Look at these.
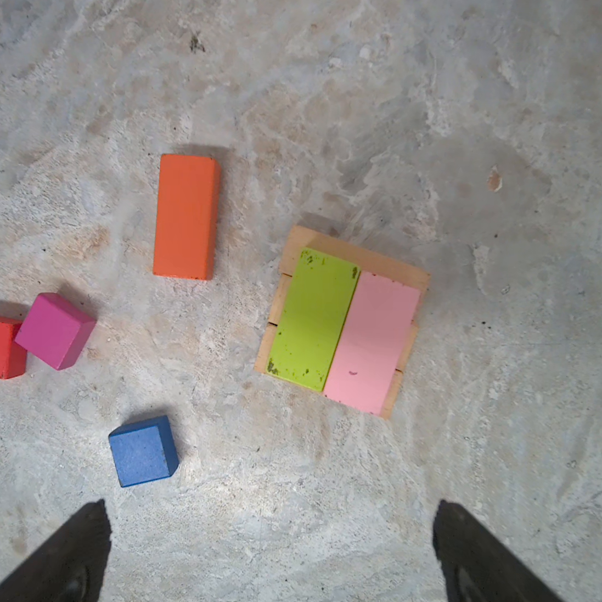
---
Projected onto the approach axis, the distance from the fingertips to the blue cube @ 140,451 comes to 9 centimetres.
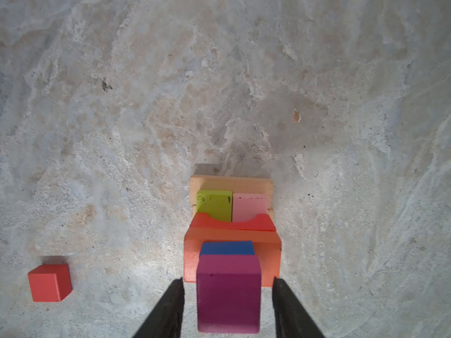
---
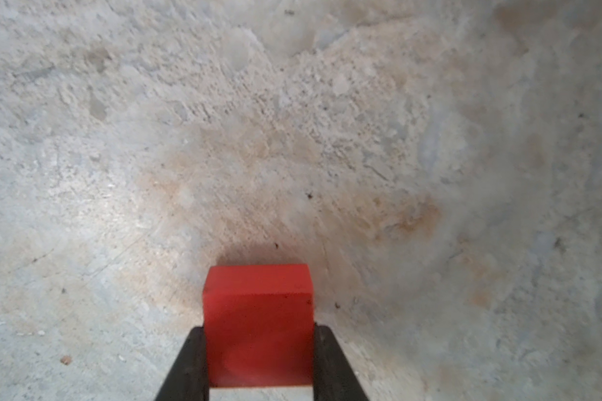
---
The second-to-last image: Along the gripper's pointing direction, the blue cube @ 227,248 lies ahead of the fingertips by 2 centimetres.
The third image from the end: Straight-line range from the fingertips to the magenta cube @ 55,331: 17 centimetres.
